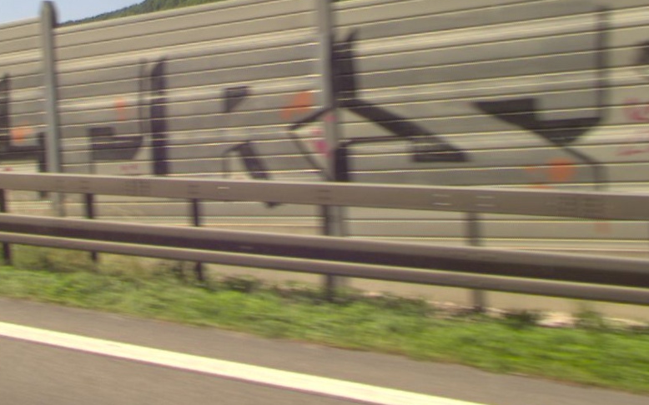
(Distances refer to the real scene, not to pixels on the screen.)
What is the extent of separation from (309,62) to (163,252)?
8.92 ft

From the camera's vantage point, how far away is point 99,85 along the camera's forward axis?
10143 millimetres

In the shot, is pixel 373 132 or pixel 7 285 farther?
pixel 373 132

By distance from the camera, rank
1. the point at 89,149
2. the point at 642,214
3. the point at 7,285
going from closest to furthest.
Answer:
the point at 642,214
the point at 7,285
the point at 89,149

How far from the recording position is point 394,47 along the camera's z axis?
8.57 meters

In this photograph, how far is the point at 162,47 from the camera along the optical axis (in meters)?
9.70

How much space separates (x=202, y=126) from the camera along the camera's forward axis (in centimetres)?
960

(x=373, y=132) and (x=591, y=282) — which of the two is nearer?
(x=591, y=282)

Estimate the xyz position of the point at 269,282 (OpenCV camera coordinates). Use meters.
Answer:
(-0.64, 0.87, 9.39)

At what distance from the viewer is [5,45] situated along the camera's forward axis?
424 inches

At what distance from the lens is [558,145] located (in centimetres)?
807

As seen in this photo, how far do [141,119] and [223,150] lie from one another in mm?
1228

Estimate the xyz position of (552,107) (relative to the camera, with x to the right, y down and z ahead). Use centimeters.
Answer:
(209, -87, 808)

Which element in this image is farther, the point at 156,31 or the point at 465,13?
the point at 156,31

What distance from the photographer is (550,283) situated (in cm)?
635

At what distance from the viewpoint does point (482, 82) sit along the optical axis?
27.2 feet

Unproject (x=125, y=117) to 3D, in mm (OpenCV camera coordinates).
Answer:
(-2505, -1028, 10048)

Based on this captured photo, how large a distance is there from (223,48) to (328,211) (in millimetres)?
2998

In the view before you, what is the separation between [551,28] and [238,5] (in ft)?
11.0

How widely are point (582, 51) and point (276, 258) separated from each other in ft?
11.1

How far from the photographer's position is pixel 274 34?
29.9ft

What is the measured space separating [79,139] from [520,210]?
20.0 ft

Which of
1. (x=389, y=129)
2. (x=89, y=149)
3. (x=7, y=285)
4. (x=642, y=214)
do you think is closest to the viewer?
(x=642, y=214)
